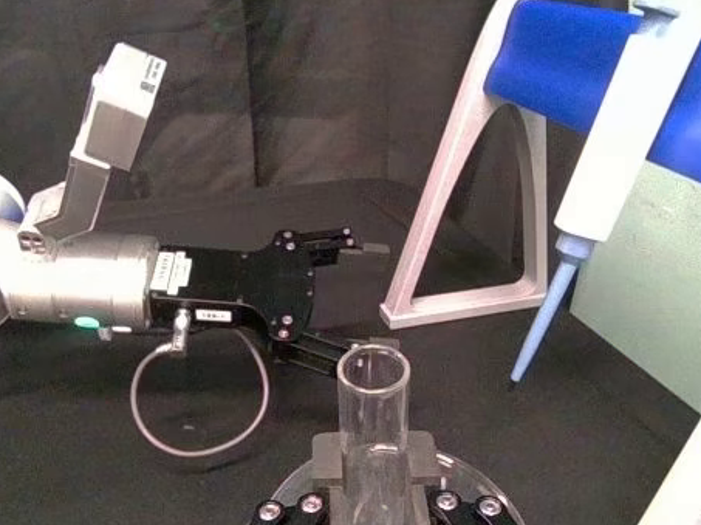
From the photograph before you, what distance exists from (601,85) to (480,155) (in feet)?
1.76

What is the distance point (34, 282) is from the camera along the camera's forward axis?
33.4cm

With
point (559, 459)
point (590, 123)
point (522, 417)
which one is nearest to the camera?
point (590, 123)

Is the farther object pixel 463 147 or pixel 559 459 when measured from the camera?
pixel 463 147

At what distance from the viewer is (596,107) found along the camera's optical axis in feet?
1.17

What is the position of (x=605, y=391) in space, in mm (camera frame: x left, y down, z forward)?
(-198, 100, 481)

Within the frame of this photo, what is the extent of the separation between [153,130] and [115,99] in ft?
1.70

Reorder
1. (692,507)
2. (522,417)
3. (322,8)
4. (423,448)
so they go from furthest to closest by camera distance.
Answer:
(322,8), (522,417), (692,507), (423,448)

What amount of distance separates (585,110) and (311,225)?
403mm

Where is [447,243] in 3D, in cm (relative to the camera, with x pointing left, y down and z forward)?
(-10.8, -2.1, 68.3)

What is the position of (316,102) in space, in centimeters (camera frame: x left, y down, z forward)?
(4.5, -20.9, 79.5)

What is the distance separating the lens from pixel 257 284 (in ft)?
1.21

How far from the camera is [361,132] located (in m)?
0.83

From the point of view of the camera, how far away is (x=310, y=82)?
0.78 metres

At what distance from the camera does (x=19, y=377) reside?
0.45 m

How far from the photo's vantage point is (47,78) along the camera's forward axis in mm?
670

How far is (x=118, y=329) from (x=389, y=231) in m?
0.39

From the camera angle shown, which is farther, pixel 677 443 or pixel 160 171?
pixel 160 171

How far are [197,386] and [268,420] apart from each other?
64 mm

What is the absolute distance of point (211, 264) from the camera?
37.3 cm

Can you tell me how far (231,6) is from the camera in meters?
0.70

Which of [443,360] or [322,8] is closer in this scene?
[443,360]

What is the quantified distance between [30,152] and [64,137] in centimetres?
4.4
